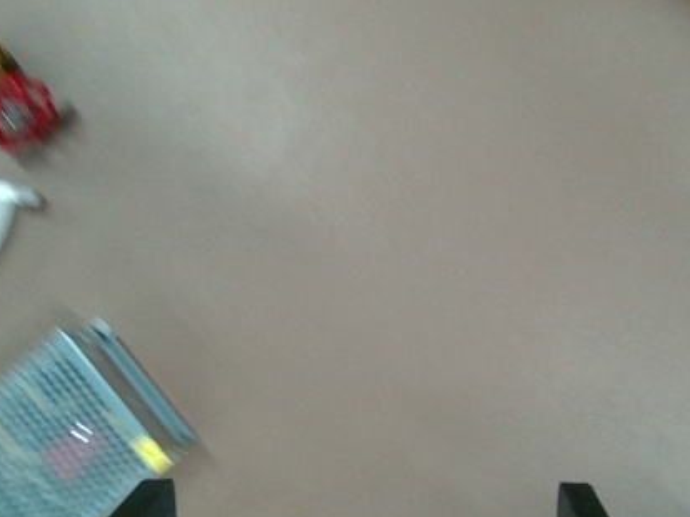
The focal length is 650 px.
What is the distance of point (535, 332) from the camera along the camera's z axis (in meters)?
0.40

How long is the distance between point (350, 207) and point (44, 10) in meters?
0.23

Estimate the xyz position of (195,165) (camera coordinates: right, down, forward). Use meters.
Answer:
(-0.094, -0.059, 0.423)

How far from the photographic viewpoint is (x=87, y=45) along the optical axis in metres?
0.43

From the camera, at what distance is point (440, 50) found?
40.5 cm

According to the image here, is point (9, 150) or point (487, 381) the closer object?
point (487, 381)

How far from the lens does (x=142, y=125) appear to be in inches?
16.83

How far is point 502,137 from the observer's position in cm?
40.0

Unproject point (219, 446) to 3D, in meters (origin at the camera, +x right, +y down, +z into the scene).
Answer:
(-0.079, 0.120, 0.418)

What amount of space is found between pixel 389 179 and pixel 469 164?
0.05 metres

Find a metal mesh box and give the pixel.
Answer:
(52, 439)

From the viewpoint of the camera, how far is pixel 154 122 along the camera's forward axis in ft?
1.40

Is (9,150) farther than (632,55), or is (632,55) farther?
(9,150)

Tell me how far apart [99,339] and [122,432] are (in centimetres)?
6.5

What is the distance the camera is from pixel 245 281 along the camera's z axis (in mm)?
418

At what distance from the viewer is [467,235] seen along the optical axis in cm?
40.2

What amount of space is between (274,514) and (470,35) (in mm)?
328

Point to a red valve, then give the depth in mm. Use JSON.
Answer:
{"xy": [2, 104], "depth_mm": 394}
